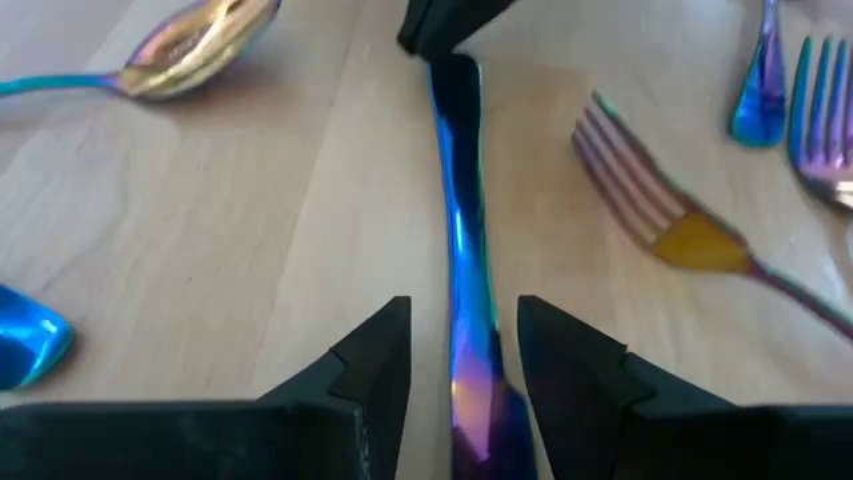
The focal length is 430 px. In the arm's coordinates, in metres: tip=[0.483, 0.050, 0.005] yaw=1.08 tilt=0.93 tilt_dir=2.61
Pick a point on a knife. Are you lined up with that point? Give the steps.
Knife: pixel (459, 228)
Where the gripper would land if lowered vertically: (470, 319)
Error right in the picture ≈ -0.002 m
Error up in the picture ≈ 0.027 m
Picture right, in the arm's axes = (cos(yaw), sin(yaw)) = (cos(1.08), sin(1.08)) = (0.471, 0.882)
Picture up, in the arm's axes = (-sin(yaw), cos(yaw)) = (-0.882, 0.471)
Move = error right * picture right + error up * picture up = -0.002 * (0.471, 0.882) + 0.027 * (-0.882, 0.471) = (-0.025, 0.011) m
New position = tip + move = (0.483, 0.050) + (-0.025, 0.011) = (0.458, 0.061) m
Length of the move = sqrt((-0.025)^2 + 0.011^2) = 0.027 m
Lined up (within 0.02 m)? 0.027 >= 0.02, so no
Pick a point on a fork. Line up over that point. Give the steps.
Fork: pixel (668, 228)
Where the gripper would land if lowered vertically: (470, 319)
Error right in the picture ≈ 0.057 m
Error up in the picture ≈ 0.026 m
Picture right, in the arm's axes = (cos(yaw), sin(yaw)) = (cos(1.08), sin(1.08)) = (0.471, 0.882)
Picture up, in the arm's axes = (-sin(yaw), cos(yaw)) = (-0.882, 0.471)
Move = error right * picture right + error up * picture up = 0.057 * (0.471, 0.882) + 0.026 * (-0.882, 0.471) = (0.004, 0.063) m
New position = tip + move = (0.483, 0.050) + (0.004, 0.063) = (0.487, 0.113) m
Length of the move = sqrt(0.004^2 + 0.063^2) = 0.063 m
Lined up already (within 0.02 m)? 0.063 >= 0.02, so no
